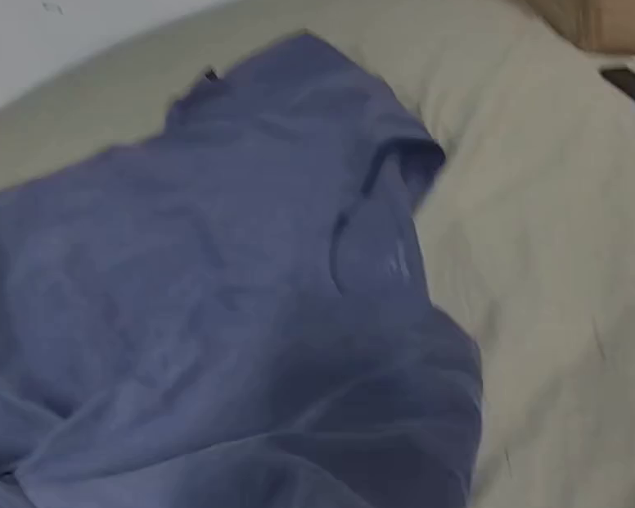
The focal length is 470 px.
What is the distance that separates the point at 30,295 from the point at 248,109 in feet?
0.835

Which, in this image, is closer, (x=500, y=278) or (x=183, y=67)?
(x=500, y=278)

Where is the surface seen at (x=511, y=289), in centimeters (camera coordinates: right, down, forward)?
(10.4, 1.6, 23.8)

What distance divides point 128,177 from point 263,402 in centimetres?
28.8

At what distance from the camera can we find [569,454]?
0.562ft

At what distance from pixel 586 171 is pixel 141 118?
492mm

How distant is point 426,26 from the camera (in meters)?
0.523

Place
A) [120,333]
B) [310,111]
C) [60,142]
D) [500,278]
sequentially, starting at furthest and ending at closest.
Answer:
[60,142]
[310,111]
[120,333]
[500,278]

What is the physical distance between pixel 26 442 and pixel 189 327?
12.8 cm

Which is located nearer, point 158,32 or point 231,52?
point 231,52

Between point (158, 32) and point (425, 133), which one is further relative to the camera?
point (158, 32)

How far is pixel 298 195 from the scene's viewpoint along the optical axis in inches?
12.57

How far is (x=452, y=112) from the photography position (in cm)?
36.9

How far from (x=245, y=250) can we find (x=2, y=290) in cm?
24.3

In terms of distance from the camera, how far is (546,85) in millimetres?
374

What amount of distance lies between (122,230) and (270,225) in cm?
13.1

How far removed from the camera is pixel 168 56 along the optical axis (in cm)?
72.8

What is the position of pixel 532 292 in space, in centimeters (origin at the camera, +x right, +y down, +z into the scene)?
(11.5, 1.7, 23.4)

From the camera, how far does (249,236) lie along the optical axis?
305 millimetres

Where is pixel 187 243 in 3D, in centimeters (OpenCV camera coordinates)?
(-9.0, -0.9, 31.7)

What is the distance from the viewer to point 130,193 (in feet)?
1.275

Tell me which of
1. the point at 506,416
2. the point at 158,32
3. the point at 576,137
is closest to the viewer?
the point at 506,416

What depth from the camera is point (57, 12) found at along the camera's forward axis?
94.0 cm
